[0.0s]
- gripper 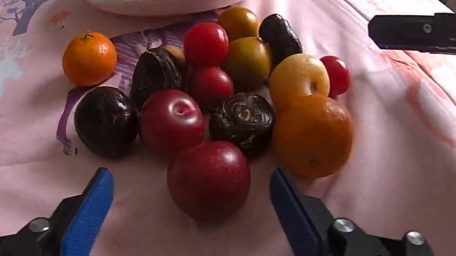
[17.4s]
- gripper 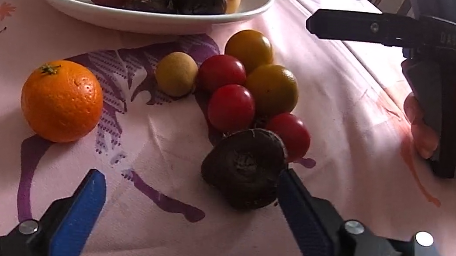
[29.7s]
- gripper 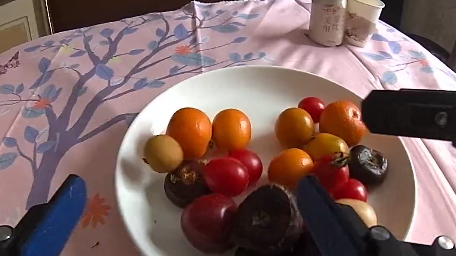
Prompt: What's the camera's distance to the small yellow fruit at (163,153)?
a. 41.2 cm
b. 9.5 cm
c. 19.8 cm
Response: c. 19.8 cm

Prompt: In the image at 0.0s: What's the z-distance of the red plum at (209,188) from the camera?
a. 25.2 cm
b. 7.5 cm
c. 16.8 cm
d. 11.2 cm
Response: d. 11.2 cm

